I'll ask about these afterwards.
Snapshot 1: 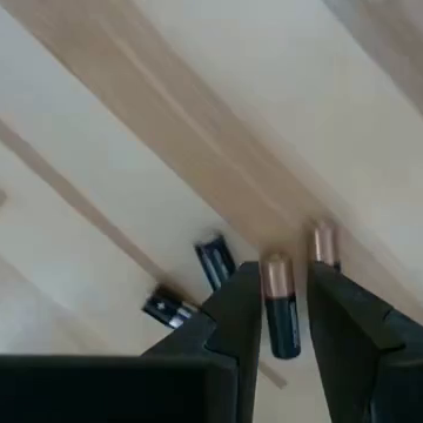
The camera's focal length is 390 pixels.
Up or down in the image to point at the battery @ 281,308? Down
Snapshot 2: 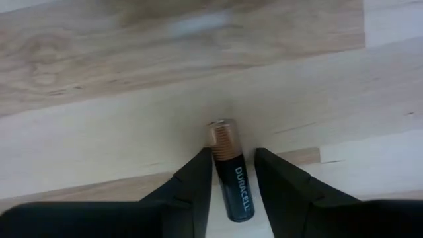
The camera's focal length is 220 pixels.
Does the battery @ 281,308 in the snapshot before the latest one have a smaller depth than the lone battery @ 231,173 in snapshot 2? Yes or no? No
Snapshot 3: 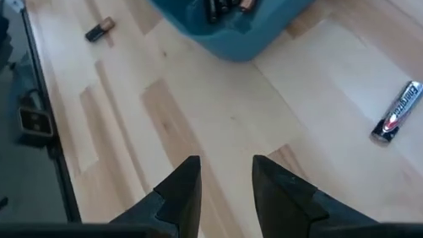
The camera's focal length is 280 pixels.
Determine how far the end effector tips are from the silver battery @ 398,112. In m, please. Approximately 0.17 meters
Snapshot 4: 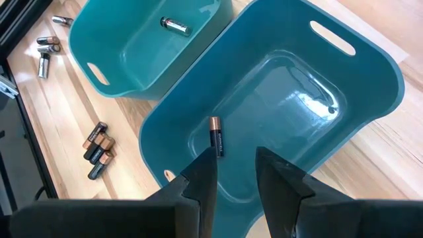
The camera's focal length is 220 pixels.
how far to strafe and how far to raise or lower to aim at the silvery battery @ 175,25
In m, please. Left 0.07 meters, up 0.08 meters
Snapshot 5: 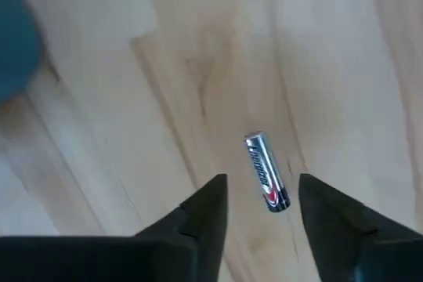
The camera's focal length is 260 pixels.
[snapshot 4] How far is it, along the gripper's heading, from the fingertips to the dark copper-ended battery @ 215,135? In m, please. Approximately 0.14 meters
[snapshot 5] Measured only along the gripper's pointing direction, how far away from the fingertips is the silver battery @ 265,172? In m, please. Approximately 0.04 meters
